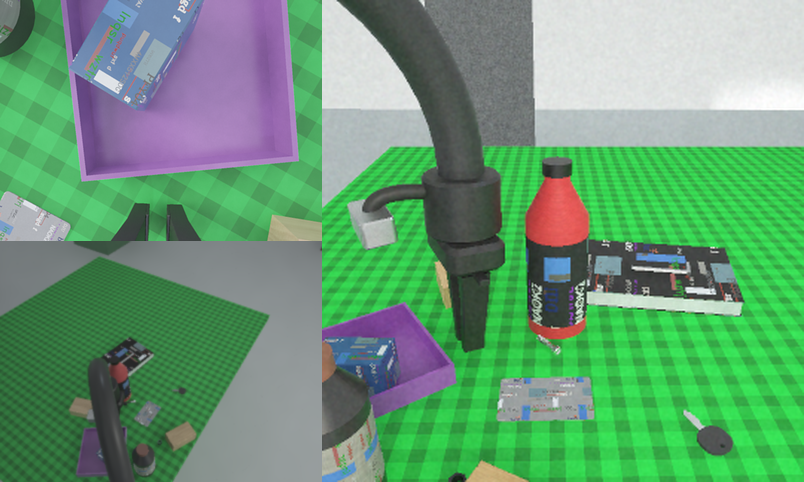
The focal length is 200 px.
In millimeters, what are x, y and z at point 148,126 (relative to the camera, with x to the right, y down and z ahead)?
(-9, 4, 142)

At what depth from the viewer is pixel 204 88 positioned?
0.140 metres

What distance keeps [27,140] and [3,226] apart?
0.066 metres

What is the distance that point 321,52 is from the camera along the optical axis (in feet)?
0.463

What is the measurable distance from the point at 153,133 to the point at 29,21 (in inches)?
4.47

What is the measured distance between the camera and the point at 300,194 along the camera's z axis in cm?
14.5

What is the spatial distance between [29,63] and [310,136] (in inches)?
8.07

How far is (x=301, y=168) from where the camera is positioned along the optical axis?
14.4cm

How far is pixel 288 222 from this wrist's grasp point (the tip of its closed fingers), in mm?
88

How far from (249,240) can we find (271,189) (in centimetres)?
4.0

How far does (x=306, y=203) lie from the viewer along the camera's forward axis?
14.5 centimetres

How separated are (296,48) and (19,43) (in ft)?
0.629

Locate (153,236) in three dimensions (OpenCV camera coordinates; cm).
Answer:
(-0.5, 8.4, 14.8)

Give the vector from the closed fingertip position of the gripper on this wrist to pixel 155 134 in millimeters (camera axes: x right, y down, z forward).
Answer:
(-1, -58, 1)

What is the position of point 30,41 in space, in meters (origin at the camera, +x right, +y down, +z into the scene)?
(-0.092, -0.056, 0.143)

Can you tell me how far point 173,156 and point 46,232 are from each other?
0.108 metres

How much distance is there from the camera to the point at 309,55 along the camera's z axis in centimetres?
14.1

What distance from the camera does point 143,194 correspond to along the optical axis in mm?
147

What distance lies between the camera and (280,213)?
14.6 cm

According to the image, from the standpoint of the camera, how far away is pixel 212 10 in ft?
0.453

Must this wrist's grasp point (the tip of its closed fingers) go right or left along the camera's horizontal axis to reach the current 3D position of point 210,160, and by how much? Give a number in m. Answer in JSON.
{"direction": "right", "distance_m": 0.034}
